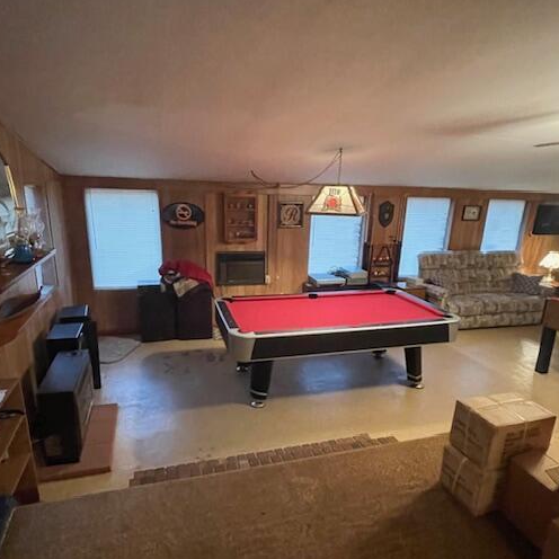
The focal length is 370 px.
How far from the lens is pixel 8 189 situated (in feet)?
8.65

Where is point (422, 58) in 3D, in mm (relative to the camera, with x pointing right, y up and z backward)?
(821, 1260, -2229)

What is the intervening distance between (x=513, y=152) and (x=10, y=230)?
4996mm

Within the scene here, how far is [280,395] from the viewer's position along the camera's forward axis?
3.54 meters

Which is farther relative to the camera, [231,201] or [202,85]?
[231,201]

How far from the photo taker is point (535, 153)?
176 inches

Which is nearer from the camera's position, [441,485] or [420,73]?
[441,485]

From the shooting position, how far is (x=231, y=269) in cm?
550

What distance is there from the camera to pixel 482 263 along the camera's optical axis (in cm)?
639

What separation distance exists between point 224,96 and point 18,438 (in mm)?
2466

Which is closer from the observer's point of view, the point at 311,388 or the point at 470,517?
the point at 470,517

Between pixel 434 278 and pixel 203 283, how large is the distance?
3.84m

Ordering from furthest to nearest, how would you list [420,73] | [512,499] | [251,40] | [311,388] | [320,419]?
1. [311,388]
2. [320,419]
3. [420,73]
4. [251,40]
5. [512,499]

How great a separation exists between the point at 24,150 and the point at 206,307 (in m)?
2.54

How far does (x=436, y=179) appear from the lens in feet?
18.4

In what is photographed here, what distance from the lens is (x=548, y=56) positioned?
230cm

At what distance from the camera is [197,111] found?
282 cm

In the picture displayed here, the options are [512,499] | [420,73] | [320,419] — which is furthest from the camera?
[320,419]

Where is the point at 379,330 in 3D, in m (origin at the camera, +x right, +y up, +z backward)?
(0.89, -0.47, -3.24)

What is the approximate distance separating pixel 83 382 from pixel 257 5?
2.74m

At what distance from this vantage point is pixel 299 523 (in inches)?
66.6

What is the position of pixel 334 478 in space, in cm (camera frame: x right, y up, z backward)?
(31, -115, -200)

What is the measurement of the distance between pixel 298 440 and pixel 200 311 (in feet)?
8.54
